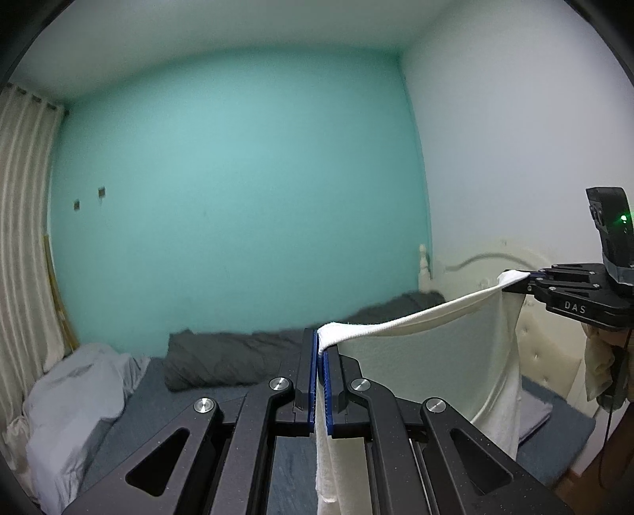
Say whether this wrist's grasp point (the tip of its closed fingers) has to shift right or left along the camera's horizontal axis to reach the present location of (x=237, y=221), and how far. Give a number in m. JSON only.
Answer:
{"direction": "left", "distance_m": 0.437}

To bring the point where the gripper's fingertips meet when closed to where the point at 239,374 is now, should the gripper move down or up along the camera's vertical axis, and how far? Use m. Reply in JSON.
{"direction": "down", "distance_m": 0.504}

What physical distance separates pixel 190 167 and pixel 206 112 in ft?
1.19

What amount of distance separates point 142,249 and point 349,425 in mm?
1367

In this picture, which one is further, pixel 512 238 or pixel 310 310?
pixel 310 310

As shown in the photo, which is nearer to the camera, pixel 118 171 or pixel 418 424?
pixel 418 424

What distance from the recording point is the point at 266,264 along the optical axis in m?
1.35

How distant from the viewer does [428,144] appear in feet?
4.50

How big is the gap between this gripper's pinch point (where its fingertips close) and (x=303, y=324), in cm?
137.4

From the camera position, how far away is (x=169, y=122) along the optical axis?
102.7 cm

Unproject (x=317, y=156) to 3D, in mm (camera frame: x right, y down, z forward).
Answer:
(-3, -652, 1330)

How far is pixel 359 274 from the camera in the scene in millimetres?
1488

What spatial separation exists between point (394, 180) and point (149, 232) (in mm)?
1468

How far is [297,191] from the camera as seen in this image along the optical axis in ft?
4.41

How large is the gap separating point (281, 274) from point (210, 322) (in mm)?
499

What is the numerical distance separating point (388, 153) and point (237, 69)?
113.1 cm

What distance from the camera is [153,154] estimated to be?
3.326 feet

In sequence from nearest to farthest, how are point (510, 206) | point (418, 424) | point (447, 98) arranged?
point (418, 424), point (510, 206), point (447, 98)

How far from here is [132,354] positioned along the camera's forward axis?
45.35 inches

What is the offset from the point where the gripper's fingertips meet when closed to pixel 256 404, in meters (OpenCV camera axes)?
(-0.019, 0.009, -0.063)

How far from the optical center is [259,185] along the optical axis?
128.0cm

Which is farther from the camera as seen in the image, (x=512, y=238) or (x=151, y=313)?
(x=151, y=313)

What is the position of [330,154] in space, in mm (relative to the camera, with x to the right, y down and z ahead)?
(77, -673, 1343)

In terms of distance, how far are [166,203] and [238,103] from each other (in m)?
0.72

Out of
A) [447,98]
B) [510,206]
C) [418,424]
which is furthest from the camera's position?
[447,98]

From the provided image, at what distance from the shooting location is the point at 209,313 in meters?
1.26

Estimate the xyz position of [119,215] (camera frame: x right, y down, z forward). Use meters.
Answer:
(-1.048, -0.277, 0.963)
